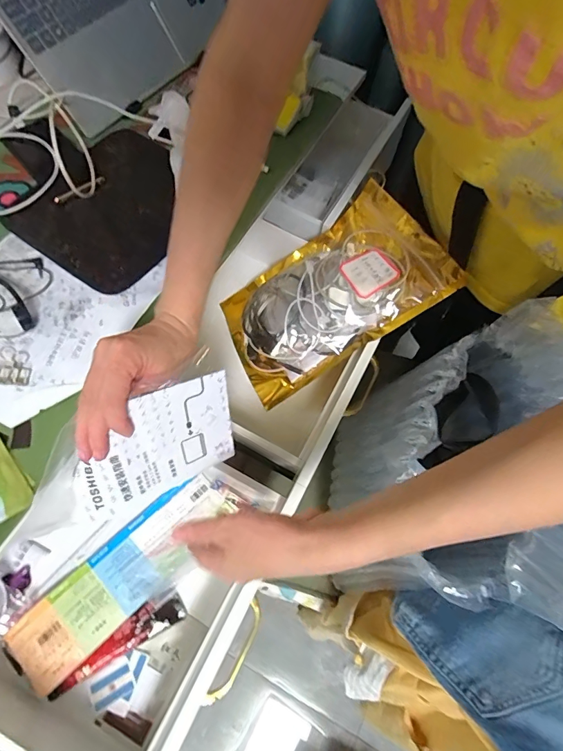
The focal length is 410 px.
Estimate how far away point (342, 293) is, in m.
0.518
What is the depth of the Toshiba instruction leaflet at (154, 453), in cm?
35.7
